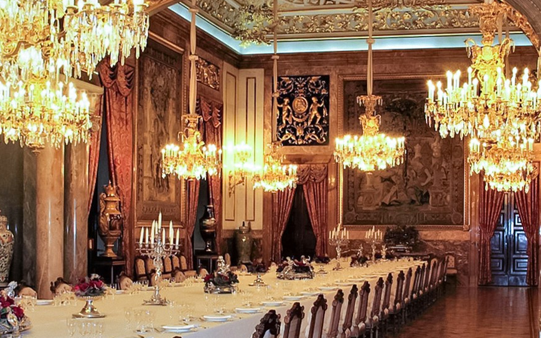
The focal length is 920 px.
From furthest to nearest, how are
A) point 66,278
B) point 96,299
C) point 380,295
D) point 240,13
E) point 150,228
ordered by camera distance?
point 240,13 > point 150,228 > point 66,278 > point 380,295 > point 96,299

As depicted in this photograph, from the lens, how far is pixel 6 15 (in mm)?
5750

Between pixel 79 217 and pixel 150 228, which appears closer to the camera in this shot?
pixel 79 217

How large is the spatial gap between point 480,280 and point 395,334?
9466 millimetres

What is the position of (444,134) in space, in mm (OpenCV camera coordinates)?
(2166, -425, 11505)

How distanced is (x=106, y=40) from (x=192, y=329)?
2.02 m

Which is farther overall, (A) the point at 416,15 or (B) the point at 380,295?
(A) the point at 416,15

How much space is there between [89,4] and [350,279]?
5.89 metres

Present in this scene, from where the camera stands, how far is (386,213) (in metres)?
21.1

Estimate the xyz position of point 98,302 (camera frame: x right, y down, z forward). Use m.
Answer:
(-1.40, 1.09, 7.53)

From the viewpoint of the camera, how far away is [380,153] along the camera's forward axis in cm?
1590

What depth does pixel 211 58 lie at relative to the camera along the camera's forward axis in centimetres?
1996

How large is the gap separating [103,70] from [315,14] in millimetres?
7000

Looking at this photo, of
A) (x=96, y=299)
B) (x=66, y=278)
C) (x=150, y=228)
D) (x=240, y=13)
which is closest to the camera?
(x=96, y=299)

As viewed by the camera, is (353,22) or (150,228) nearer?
(150,228)

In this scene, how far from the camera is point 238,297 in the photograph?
8083mm

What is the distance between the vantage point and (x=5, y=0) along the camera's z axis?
5633mm

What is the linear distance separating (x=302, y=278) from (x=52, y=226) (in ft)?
11.1

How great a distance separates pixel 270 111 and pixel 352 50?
2367 mm

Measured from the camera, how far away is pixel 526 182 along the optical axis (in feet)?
57.2

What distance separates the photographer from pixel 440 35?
20.3m

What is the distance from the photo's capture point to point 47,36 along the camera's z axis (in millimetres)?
6344

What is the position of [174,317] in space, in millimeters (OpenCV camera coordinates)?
(-651, 1011, 6264)
